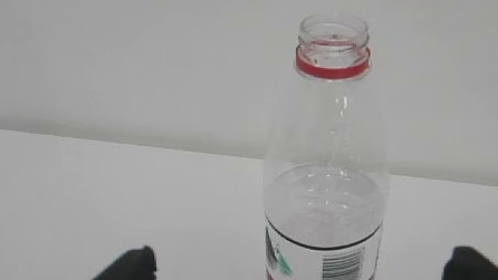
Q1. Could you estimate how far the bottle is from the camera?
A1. about 9.9 inches

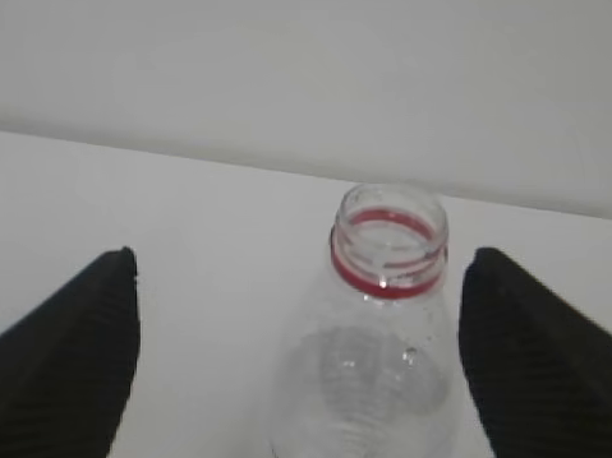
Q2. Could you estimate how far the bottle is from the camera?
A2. about 7.6 inches

